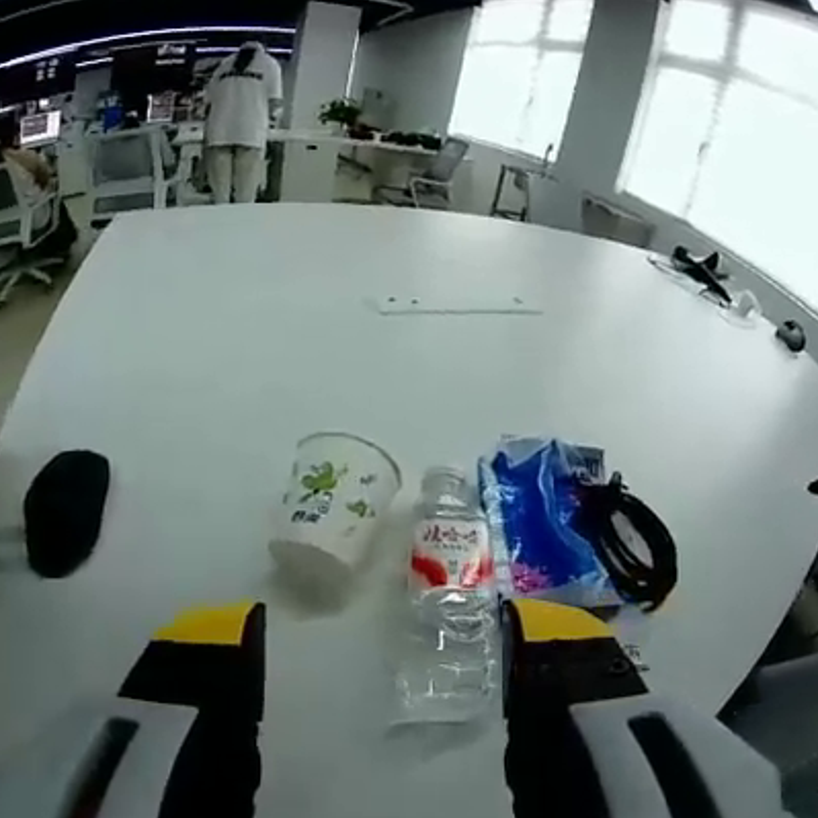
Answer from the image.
- If the black mouse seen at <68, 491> is the target, which direction of camera turn would worsen the aim, left or right?
- Right.
- If we cropped this photo down to only its left half, would the black mouse still be in it?
- Yes.
- Seen from behind a backlit sign showing this photo, does the paper cup appear to the right or left of the blue packet seen at <532, 478>?
- Right.
- Suppose a half-photo thumbnail must exclude the blue packet seen at <532, 478>. Which half, right or left, should it show?
- Left.
